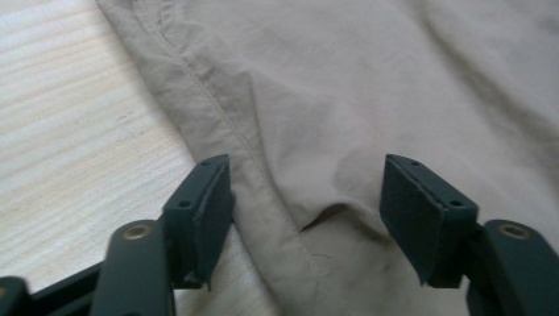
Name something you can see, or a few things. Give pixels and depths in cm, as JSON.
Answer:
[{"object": "shorts", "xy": [343, 79], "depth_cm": 14.3}]

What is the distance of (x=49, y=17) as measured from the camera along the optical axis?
13.8 centimetres

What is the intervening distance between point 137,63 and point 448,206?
0.411 feet

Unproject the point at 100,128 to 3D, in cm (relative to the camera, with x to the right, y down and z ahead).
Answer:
(-7.5, -1.2, 11.9)

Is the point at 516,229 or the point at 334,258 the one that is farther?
the point at 334,258

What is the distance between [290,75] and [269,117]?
35mm

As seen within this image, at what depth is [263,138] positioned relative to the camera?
0.105 metres

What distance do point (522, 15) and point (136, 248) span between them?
264mm

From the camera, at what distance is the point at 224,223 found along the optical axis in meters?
0.086

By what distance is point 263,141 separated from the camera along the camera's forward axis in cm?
10.5

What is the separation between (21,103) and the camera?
11.9 centimetres

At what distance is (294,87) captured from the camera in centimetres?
12.7

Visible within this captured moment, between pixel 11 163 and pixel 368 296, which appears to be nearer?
pixel 368 296

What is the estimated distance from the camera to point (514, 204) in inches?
4.60

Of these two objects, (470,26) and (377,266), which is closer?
(377,266)

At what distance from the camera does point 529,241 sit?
0.197 feet

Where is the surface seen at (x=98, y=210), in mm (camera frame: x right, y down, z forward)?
(-67, 19, 105)

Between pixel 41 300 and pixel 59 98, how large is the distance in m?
0.097
